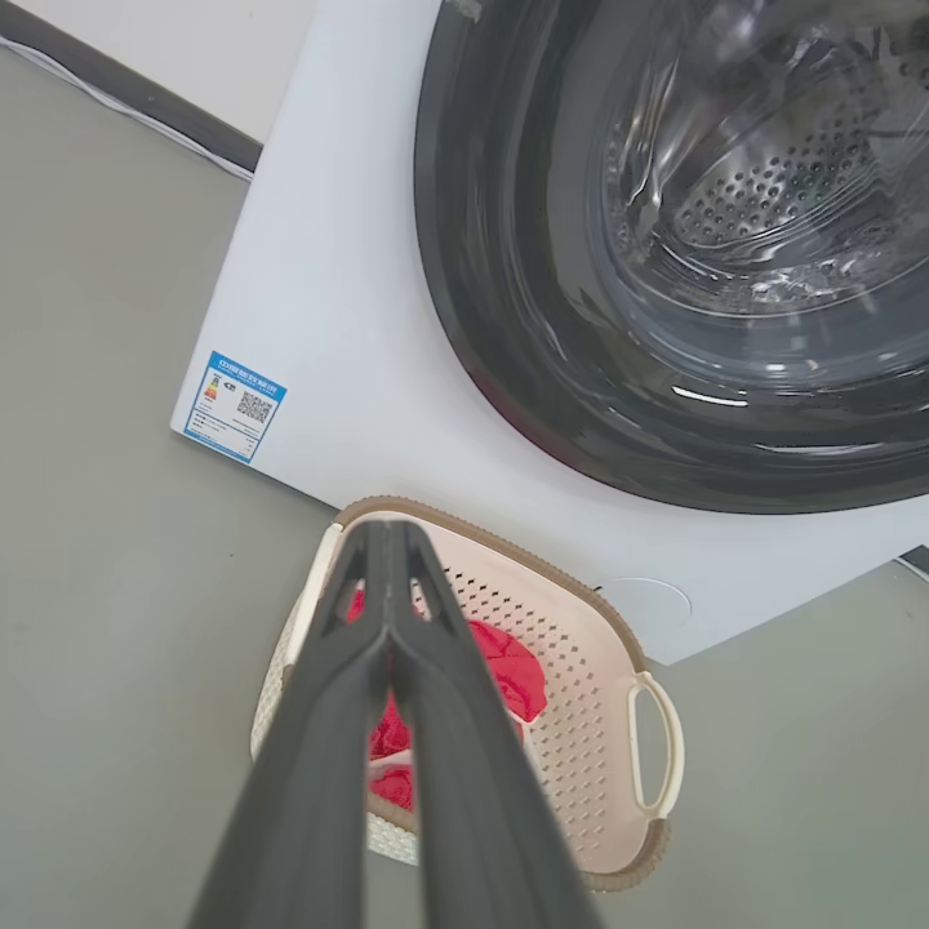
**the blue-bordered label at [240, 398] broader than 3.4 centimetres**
yes

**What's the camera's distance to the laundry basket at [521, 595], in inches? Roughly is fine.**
22

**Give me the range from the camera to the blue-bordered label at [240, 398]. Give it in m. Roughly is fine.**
0.55

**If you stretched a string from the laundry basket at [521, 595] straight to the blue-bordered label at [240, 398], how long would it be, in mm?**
298

